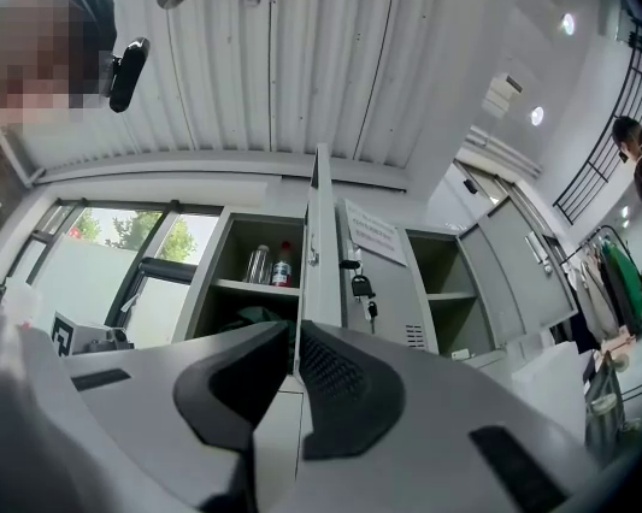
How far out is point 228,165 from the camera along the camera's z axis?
1.255 metres

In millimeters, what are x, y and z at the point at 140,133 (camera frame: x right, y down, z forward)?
(-1679, -1124, 971)

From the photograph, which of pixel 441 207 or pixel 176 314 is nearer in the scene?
pixel 176 314

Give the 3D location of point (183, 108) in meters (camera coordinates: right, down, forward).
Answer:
(-1.077, -1.165, 0.920)

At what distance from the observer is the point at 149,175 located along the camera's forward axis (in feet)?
3.823

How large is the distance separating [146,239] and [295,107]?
1593 mm

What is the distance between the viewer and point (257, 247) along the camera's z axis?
0.648m

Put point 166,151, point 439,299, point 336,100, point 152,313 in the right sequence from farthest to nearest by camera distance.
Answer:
point 166,151 → point 336,100 → point 152,313 → point 439,299

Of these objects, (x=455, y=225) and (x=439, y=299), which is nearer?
(x=439, y=299)

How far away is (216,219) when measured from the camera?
1.468 m

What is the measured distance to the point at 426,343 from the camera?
410 mm

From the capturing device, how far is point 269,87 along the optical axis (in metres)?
0.922

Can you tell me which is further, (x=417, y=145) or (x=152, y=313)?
(x=417, y=145)

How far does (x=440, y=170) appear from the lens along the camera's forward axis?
4.255 feet

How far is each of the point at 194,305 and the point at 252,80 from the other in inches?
56.77

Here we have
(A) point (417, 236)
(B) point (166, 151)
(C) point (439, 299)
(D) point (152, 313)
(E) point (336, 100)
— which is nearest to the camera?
(C) point (439, 299)

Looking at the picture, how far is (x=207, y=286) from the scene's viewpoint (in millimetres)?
414

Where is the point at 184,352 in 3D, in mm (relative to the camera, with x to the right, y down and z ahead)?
(-53, 41, 59)

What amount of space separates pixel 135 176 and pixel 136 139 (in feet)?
1.268

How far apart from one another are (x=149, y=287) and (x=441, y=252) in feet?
5.774

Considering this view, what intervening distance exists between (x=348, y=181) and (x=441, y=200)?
0.989 metres

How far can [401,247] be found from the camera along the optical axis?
0.558 metres

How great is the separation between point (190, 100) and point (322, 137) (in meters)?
1.125
